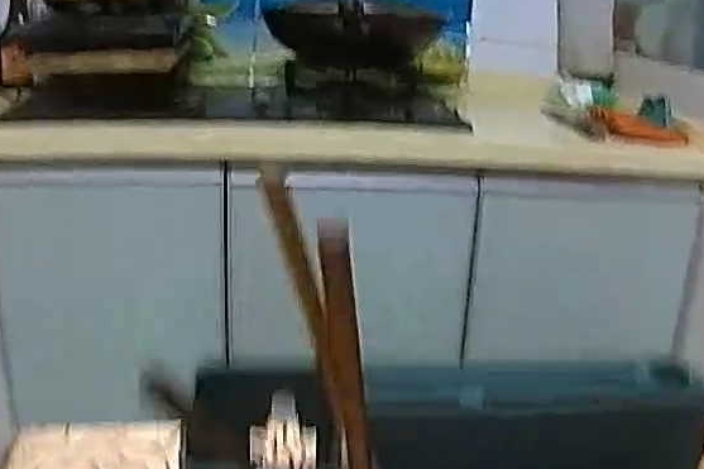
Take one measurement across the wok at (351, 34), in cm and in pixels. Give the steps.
Real size ≈ 27.7 cm
Edge pixels: (270, 33), (436, 37)
Apparent size = √((436 - 270)² + (37 - 33)²) = 166 px
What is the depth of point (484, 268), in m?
1.168
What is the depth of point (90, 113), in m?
1.106
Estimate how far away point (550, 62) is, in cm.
160.5
